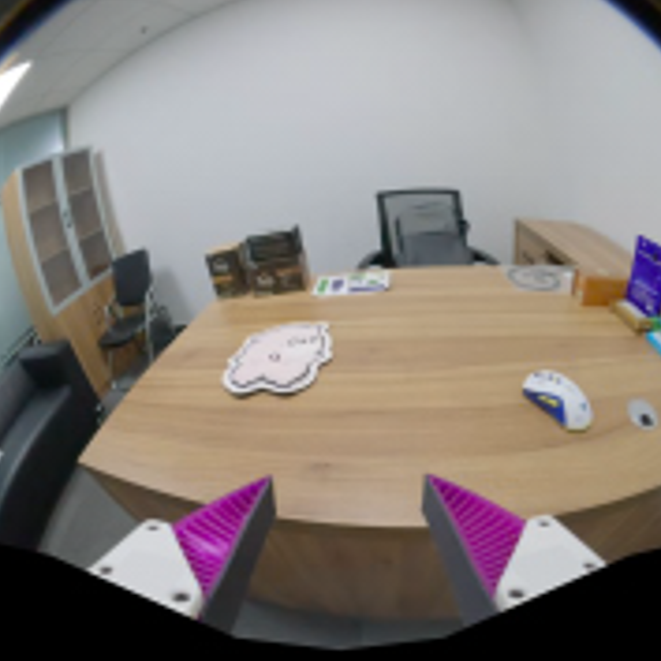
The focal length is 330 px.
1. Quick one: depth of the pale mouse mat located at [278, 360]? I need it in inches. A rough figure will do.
Around 23 in
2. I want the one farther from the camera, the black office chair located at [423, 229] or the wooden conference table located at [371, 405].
The black office chair
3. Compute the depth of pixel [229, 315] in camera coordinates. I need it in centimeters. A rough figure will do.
Around 82 cm
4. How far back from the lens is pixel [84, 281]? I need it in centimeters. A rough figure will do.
Around 181 cm
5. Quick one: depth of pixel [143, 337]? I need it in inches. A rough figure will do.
Around 92 in
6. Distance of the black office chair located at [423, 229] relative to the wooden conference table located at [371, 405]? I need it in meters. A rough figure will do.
Around 1.14 m
